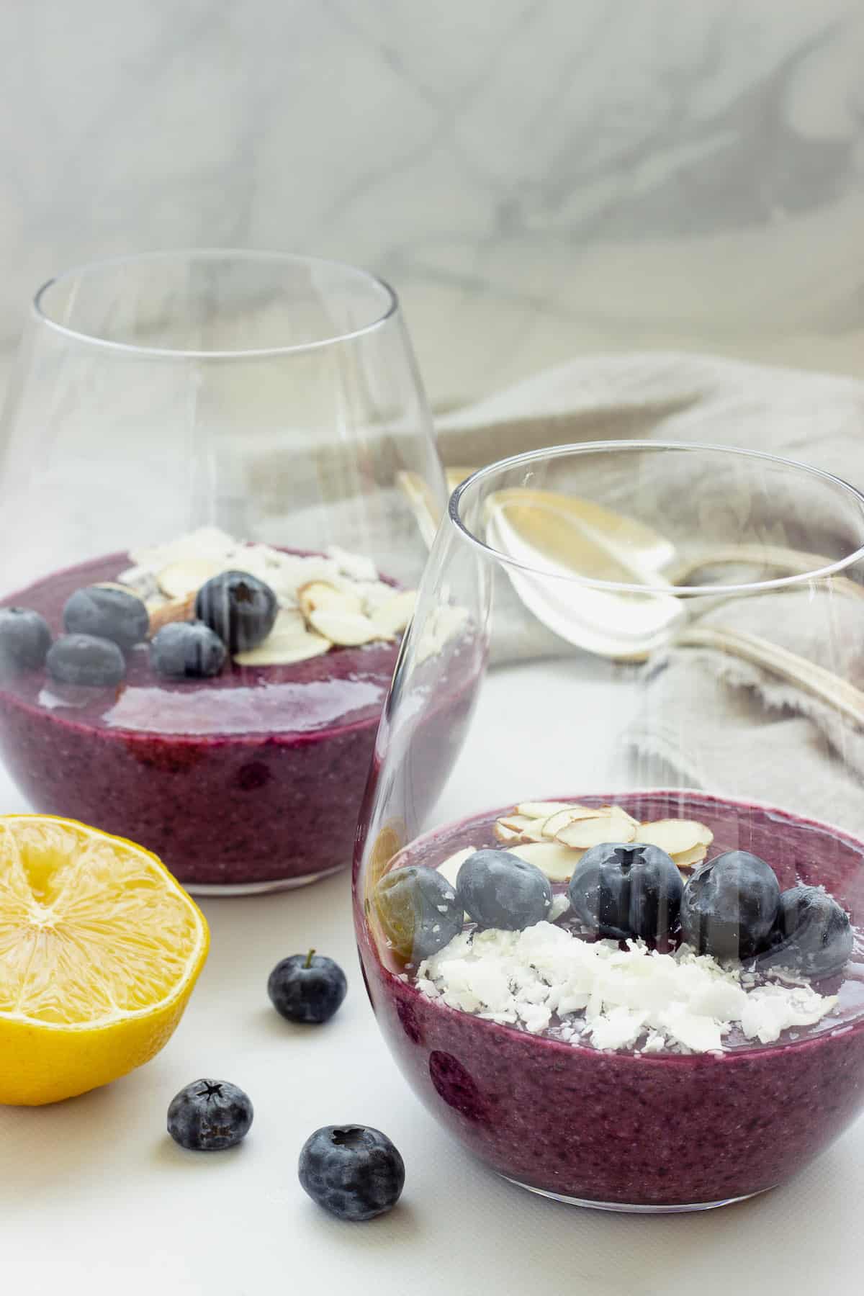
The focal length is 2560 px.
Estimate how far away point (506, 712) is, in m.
0.396
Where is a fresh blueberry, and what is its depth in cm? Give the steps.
Location: (627, 892)
Opposite edges: (573, 874), (679, 909)
Apparent span = sqrt((679 - 573)^2 + (909 - 874)^2) = 112 px
Physical span: about 1.6 cm
Distance = focal length * physical span / apparent span = 2560 * 1.6 / 112 = 36.6 cm
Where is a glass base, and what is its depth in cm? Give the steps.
Location: (633, 1208)
Opposite edges: (502, 1177), (768, 1190)
Apparent span = sqrt((768 - 502)^2 + (1190 - 1177)^2) = 266 px
Physical span: about 4.0 cm
Distance = focal length * physical span / apparent span = 2560 * 4.0 / 266 = 38.5 cm
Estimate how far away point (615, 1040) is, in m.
0.360
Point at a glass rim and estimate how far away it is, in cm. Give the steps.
Location: (209, 255)
Opposite edges: (30, 304), (398, 302)
Apparent span = sqrt((398 - 30)^2 + (304 - 302)^2) = 368 px
Physical span: about 7.0 cm
Distance = focal length * physical span / apparent span = 2560 * 7.0 / 368 = 48.7 cm
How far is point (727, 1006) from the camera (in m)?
0.362
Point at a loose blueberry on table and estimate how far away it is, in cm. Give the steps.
Location: (351, 1171)
Opposite edges: (302, 1147), (400, 1194)
Apparent span = sqrt((400 - 302)^2 + (1194 - 1147)^2) = 109 px
Physical span: about 1.7 cm
Distance = focal length * physical span / apparent span = 2560 * 1.7 / 109 = 39.9 cm
